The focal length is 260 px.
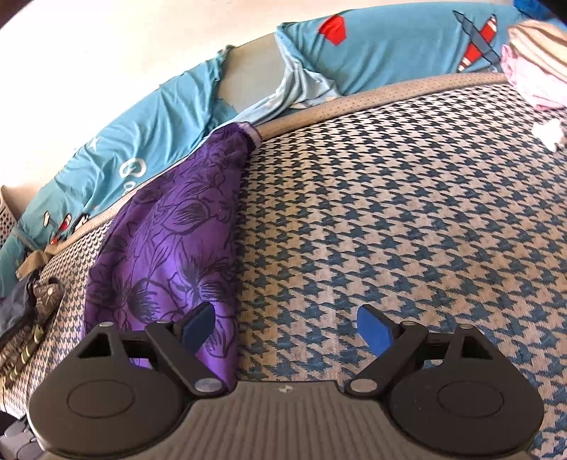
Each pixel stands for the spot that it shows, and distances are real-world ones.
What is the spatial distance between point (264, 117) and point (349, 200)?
238mm

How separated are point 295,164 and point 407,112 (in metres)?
0.19

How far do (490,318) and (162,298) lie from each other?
0.918 feet

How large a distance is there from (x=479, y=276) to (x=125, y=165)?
60.3 cm

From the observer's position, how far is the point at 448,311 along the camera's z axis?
0.514ft

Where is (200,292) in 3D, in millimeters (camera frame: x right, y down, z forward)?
(-73, 39, 219)

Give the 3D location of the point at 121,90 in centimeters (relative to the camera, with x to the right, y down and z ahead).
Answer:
(-36.6, -35.1, 43.0)

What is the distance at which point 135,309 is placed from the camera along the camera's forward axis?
252mm

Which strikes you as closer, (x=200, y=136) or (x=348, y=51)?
(x=348, y=51)

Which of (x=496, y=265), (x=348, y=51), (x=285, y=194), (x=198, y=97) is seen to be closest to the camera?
(x=496, y=265)

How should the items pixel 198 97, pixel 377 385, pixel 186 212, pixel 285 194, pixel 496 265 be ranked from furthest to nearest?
1. pixel 198 97
2. pixel 285 194
3. pixel 186 212
4. pixel 496 265
5. pixel 377 385

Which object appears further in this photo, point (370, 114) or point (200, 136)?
point (200, 136)

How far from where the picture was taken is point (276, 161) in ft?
1.14

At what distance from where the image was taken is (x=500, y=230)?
0.17 metres

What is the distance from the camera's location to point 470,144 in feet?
0.78

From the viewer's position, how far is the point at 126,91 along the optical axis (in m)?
0.44

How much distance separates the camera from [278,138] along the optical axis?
396 millimetres

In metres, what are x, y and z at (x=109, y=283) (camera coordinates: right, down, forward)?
(-0.215, 0.045, 0.271)

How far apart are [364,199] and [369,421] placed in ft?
0.77

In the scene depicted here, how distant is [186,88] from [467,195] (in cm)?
45.9

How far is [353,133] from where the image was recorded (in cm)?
32.7

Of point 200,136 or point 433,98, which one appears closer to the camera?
point 433,98

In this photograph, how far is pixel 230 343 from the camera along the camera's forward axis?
195 millimetres
